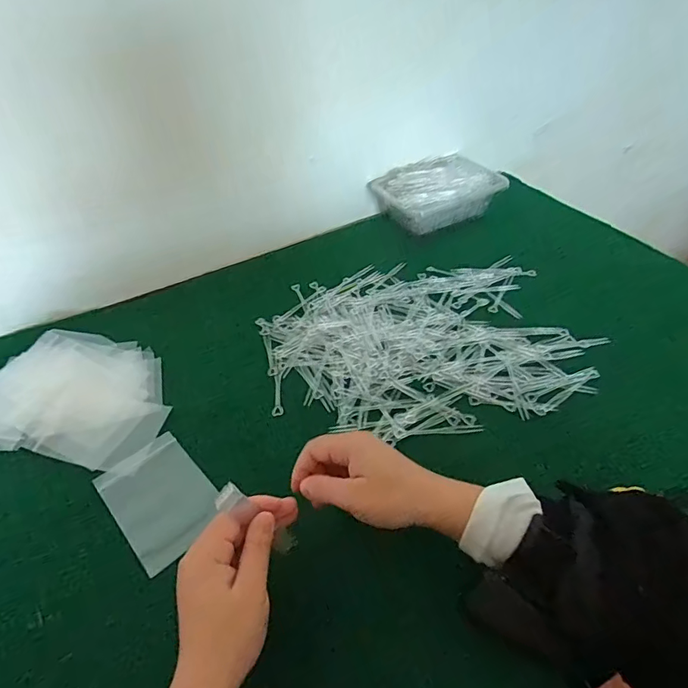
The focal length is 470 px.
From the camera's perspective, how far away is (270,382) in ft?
1.714

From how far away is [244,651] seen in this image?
29.2 cm

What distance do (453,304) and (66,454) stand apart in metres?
0.460

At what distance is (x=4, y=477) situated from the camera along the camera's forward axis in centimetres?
44.7

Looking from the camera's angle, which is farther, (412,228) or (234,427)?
(412,228)

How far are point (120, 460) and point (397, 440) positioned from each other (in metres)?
0.271

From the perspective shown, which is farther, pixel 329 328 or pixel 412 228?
pixel 412 228

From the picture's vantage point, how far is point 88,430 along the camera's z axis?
48.2 centimetres

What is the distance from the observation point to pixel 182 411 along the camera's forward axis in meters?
0.496

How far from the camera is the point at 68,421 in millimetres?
488

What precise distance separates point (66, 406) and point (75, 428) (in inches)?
1.27

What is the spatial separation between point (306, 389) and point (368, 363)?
0.074m

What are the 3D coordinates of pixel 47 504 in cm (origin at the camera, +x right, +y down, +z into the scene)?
(-26.8, 14.6, 42.5)

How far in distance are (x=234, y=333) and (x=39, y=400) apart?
22.0cm

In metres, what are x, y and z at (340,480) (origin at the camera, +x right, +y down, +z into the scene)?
(-0.002, 0.104, 0.357)

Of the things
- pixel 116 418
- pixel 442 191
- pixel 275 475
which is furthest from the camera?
pixel 442 191

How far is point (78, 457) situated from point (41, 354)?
158mm

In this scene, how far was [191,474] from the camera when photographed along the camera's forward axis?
446mm

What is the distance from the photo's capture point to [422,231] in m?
0.689

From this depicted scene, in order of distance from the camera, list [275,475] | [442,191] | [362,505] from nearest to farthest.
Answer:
1. [362,505]
2. [275,475]
3. [442,191]

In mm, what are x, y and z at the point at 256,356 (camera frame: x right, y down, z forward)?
(-102, 14, 551)

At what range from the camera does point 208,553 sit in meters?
0.307
